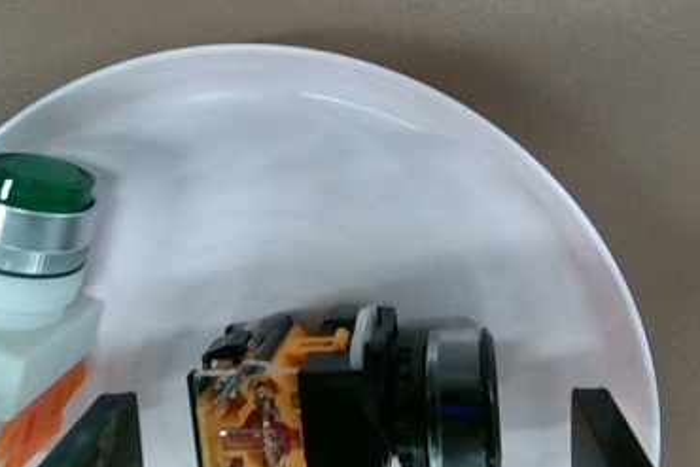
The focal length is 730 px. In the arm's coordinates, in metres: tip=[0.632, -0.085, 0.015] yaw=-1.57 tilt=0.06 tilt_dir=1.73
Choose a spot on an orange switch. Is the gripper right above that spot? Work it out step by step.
Orange switch: pixel (343, 416)
Going straight down, the gripper lands at: (355, 403)
Offset right in the picture ≈ -0.002 m
Offset up in the picture ≈ 0.000 m
Picture right, in the arm's axes = (cos(yaw), sin(yaw)) = (cos(-1.57), sin(-1.57)) = (0.001, -1.000)
Picture up, in the arm's axes = (-sin(yaw), cos(yaw)) = (1.000, 0.001)
Move = offset right · picture right + offset up · picture up = -0.002 · (0.001, -1.000) + 0.000 · (1.000, 0.001) = (0.000, 0.002) m
New position = tip + move = (0.632, -0.085) + (0.000, 0.002) = (0.632, -0.083) m
Distance to move = √(0.000² + 0.002²) = 0.002 m
Lined up (within 0.02 m)? 0.002 < 0.02, so yes
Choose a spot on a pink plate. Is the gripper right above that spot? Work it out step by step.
Pink plate: pixel (362, 172)
Going straight down, the gripper lands at: (355, 403)
Offset right in the picture ≈ 0.000 m
Offset up in the picture ≈ 0.049 m
Picture right, in the arm's axes = (cos(yaw), sin(yaw)) = (cos(-1.57), sin(-1.57)) = (0.001, -1.000)
Picture up, in the arm's axes = (-sin(yaw), cos(yaw)) = (1.000, 0.001)
Move = offset right · picture right + offset up · picture up = 0.000 · (0.001, -1.000) + 0.049 · (1.000, 0.001) = (0.049, 0.000) m
New position = tip + move = (0.632, -0.085) + (0.049, 0.000) = (0.681, -0.085) m
Distance to move = √(0.049² + 0.000²) = 0.049 m
Lined up (within 0.02 m)? 0.049 ≥ 0.02, so no
